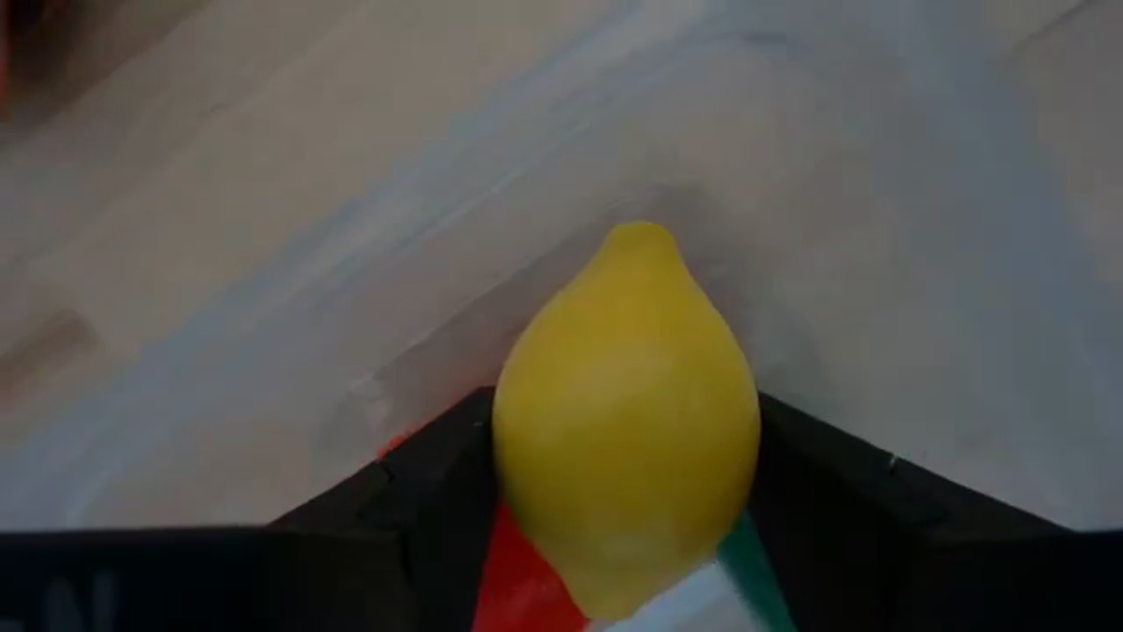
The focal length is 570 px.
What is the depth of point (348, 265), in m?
0.14
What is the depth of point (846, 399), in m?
0.15
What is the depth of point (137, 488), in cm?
15.1
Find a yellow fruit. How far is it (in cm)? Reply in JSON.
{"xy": [627, 413], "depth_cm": 7.9}
